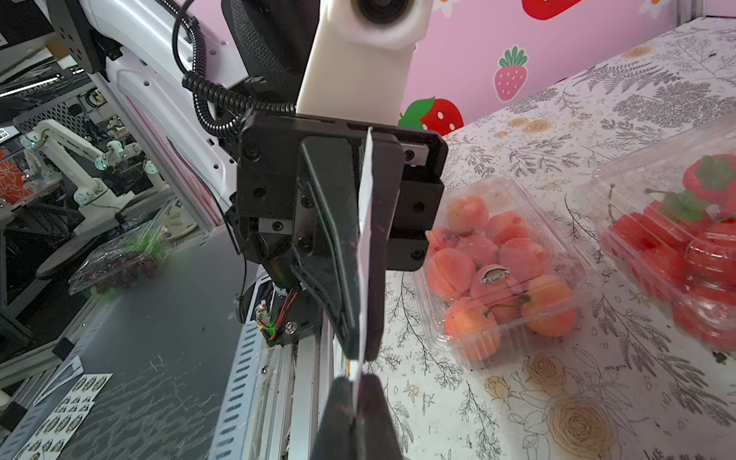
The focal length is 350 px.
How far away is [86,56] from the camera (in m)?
0.34

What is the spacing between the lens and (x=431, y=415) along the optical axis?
0.31 m

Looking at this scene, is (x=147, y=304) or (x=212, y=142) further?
(x=147, y=304)

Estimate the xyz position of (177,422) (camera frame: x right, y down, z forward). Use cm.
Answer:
(-21.6, 20.0, 40.9)

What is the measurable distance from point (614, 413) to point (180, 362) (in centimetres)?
48.0

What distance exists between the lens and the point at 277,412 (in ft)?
1.21

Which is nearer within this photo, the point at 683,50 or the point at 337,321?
the point at 337,321

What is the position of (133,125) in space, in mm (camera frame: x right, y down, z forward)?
(-441, -184, 633)

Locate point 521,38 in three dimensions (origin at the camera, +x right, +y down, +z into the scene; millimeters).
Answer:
(296, -348, 674)

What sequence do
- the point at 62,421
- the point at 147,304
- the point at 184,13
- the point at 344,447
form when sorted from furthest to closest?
1. the point at 147,304
2. the point at 62,421
3. the point at 184,13
4. the point at 344,447

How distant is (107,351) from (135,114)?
1.264ft

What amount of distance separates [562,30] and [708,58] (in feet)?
0.76

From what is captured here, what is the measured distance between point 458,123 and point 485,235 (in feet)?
1.49

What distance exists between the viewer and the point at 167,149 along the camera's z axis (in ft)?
2.21

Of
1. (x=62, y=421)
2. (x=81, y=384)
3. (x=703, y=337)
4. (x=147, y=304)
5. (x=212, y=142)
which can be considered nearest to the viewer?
(x=703, y=337)

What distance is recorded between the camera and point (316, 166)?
0.474 feet

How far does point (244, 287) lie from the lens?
0.55 meters

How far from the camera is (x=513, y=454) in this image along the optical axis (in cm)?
26.6

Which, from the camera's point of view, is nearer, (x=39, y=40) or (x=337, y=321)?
(x=337, y=321)

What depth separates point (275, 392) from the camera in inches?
15.18

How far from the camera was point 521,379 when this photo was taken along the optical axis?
0.30 metres

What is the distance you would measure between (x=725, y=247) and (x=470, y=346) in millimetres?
176

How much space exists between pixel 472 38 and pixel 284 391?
643 millimetres
